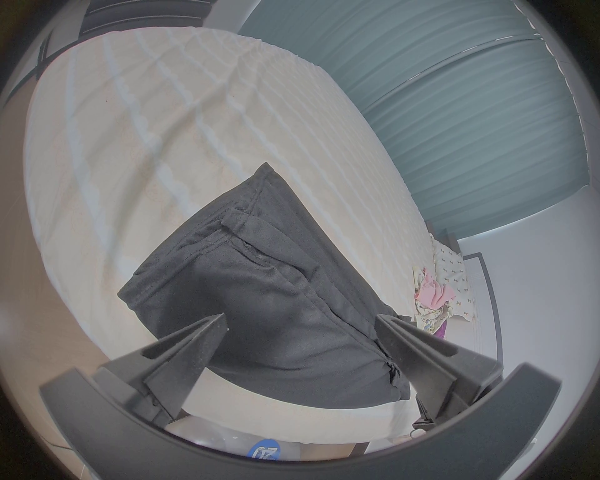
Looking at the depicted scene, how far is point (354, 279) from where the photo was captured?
23.3 centimetres

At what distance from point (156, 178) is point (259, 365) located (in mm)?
193

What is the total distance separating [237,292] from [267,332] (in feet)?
0.155

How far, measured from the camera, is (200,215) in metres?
0.135

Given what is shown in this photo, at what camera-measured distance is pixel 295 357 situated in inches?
5.97

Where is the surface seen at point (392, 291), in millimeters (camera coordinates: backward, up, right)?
(-365, -128, 233)

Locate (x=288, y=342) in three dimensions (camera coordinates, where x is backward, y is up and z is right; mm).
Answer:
(-151, -105, -11)

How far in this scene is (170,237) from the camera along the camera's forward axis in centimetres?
11.3

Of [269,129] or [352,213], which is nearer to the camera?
[269,129]

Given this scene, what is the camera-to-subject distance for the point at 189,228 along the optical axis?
12.4cm

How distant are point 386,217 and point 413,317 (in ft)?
1.126

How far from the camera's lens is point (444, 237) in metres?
1.425

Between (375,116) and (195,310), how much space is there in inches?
67.09

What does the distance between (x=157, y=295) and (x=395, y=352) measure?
154 mm

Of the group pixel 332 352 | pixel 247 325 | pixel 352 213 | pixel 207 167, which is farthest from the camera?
pixel 352 213

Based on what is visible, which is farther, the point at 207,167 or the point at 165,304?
the point at 207,167

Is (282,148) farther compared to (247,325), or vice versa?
(282,148)

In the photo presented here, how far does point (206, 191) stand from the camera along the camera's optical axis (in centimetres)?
14.5

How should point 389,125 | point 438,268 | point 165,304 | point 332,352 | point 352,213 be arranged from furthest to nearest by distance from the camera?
point 389,125
point 438,268
point 352,213
point 332,352
point 165,304

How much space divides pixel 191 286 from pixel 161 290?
2.4 centimetres

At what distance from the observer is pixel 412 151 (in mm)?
1169

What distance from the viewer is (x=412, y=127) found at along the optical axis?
1.042 meters

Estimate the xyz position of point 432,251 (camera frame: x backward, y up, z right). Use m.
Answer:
(-1.124, -0.096, 1.117)
